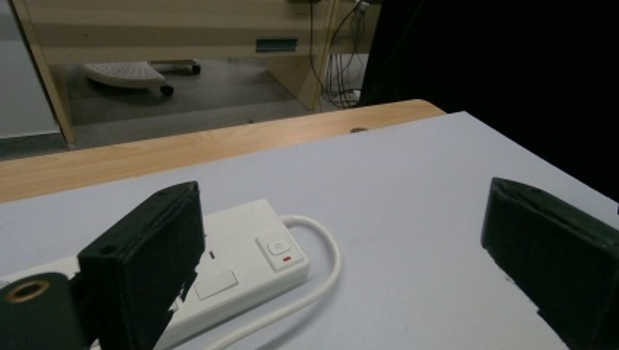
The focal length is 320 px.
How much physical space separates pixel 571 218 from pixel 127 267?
9.2 centimetres

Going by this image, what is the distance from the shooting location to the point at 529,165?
1.682ft

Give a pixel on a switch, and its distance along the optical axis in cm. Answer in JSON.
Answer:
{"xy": [279, 248], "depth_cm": 26.8}

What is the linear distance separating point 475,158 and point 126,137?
55.89 inches

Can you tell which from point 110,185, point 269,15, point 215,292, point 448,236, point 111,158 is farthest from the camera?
point 269,15

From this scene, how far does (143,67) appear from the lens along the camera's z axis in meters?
1.710

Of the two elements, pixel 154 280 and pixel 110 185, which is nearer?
pixel 154 280

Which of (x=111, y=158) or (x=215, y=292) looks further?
(x=111, y=158)

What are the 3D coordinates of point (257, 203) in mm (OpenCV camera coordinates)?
(-51, 27, 308)

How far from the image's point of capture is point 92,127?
4.683ft

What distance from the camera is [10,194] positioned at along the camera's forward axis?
320 millimetres

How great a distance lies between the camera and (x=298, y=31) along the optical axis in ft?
5.084

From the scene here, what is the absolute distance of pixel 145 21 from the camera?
119.6 cm

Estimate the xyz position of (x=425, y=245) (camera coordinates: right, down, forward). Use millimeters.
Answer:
(124, 75, 338)

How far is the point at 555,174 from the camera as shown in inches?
19.90

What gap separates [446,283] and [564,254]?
264 millimetres

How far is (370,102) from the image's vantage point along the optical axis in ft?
5.370

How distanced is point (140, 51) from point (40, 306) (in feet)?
4.760
